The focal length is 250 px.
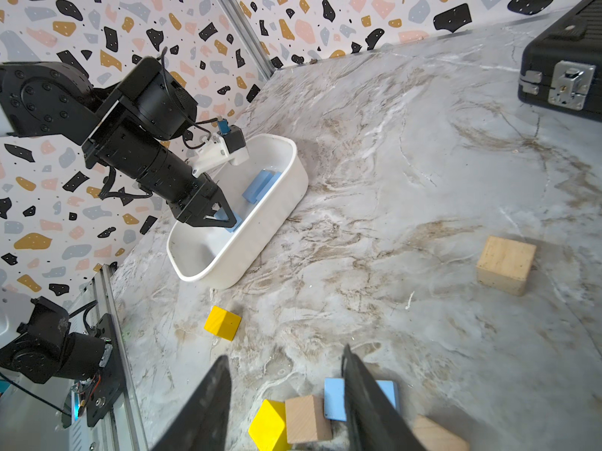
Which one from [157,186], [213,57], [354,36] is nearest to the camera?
[157,186]

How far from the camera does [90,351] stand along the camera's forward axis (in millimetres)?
405

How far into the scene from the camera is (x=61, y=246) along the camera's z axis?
602 millimetres

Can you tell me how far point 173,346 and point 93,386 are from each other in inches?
6.45

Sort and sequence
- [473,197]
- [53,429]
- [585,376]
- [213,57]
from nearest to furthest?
[585,376] → [473,197] → [53,429] → [213,57]

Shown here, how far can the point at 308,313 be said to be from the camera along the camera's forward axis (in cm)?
29.3

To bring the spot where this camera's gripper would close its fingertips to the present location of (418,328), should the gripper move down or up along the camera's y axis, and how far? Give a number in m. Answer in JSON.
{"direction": "down", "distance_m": 0.036}

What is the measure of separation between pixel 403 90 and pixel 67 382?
2.519 ft

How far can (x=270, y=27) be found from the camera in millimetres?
685

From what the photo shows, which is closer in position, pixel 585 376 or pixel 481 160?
pixel 585 376

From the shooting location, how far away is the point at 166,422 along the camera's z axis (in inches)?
12.26

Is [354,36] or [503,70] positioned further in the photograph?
[354,36]

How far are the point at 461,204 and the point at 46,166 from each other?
801mm

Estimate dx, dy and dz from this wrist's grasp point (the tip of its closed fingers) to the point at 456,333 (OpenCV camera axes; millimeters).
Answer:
(133, 34, 122)

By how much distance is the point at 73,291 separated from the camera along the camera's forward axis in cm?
64.3

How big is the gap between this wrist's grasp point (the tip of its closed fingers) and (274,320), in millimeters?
225

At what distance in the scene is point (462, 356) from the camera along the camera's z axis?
8.19 inches

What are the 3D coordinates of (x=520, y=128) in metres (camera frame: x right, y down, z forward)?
(0.234, -0.097, 0.283)

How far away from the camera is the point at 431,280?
248 mm

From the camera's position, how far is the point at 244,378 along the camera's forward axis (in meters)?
0.290

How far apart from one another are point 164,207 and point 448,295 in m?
0.741

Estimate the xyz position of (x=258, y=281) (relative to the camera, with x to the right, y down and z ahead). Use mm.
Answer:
(-61, 74, 356)

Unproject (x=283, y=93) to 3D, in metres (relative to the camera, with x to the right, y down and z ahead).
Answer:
(-0.046, -0.314, 0.641)

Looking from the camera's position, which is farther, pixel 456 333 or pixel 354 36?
pixel 354 36

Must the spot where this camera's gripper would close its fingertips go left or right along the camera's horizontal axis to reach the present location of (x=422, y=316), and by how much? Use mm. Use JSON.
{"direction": "right", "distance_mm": 114}

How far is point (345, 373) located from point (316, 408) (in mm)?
154

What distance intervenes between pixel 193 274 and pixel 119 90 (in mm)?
233
